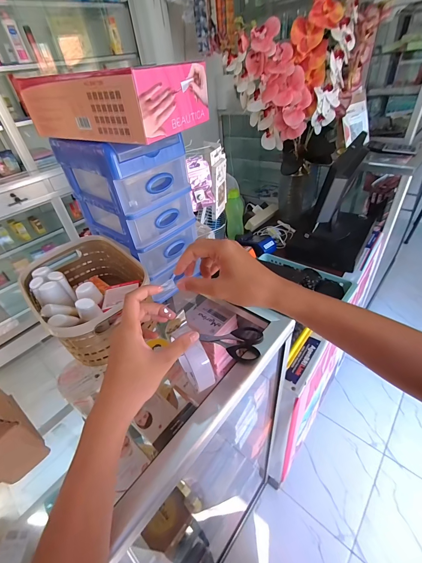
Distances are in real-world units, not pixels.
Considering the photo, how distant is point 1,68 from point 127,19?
75.3 centimetres

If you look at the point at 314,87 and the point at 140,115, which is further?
the point at 314,87

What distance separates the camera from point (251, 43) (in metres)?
0.722

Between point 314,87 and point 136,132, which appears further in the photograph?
point 314,87

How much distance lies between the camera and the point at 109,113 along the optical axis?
29.4 centimetres

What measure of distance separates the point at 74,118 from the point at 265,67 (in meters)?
0.691

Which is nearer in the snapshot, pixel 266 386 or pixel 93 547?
pixel 93 547

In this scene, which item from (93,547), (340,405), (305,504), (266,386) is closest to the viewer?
(93,547)

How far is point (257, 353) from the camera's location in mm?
386

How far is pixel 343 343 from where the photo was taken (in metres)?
0.280

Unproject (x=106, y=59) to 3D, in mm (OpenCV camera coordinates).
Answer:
(-666, -1409, 1658)

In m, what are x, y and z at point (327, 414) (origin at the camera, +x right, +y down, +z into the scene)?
(0.558, 0.638, 1.256)

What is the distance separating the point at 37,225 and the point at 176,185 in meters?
1.457

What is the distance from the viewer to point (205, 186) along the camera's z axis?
547 millimetres

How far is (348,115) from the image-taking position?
1030 millimetres

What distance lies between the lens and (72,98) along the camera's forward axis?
0.303m

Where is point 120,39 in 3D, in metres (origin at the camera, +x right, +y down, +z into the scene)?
(-0.552, -1.470, 1.588)

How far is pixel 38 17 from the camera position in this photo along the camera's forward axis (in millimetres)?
1313

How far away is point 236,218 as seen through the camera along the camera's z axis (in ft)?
3.366

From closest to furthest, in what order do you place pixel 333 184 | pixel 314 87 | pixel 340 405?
pixel 333 184
pixel 314 87
pixel 340 405

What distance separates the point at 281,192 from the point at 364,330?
921 millimetres

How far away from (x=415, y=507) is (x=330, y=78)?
1539 mm

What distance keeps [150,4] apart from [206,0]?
479 millimetres
